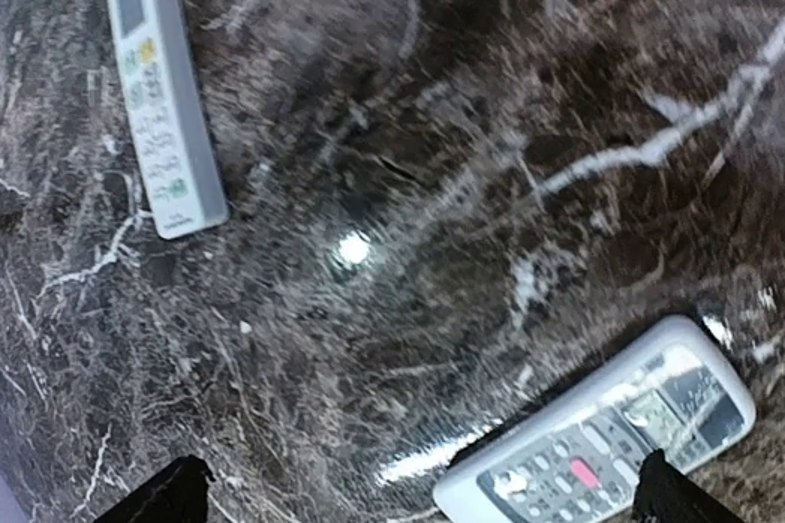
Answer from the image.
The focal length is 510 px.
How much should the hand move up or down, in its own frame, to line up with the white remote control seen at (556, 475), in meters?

Down by 0.072 m.

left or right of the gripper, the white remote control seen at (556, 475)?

Right.

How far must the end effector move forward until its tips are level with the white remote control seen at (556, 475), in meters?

About 0.059 m.

